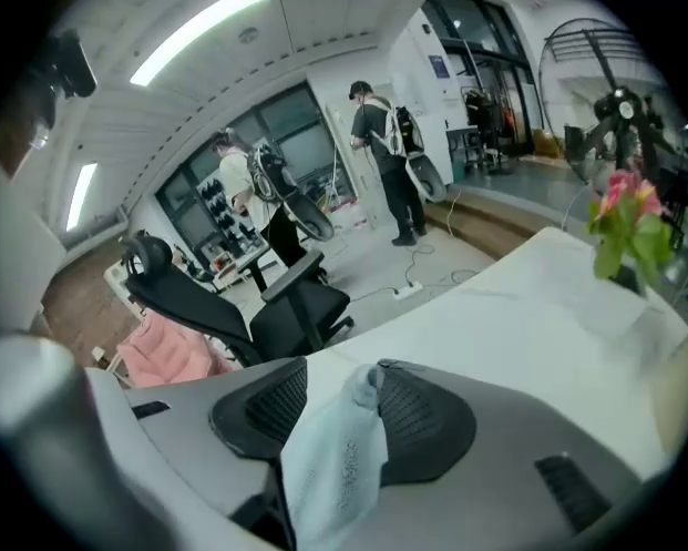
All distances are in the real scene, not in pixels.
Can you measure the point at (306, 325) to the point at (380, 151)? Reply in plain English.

Looks like 55.5 inches.

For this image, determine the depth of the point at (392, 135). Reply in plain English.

I'd estimate 39.7 inches.

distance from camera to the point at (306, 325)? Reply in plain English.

That's 22.9 inches.

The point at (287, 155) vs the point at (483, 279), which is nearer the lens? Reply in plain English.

The point at (483, 279) is the nearer one.

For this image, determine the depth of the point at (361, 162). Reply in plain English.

Roughly 75.2 inches.

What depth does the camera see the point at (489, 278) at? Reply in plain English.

Looks like 7.3 inches.

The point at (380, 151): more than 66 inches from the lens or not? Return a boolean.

false

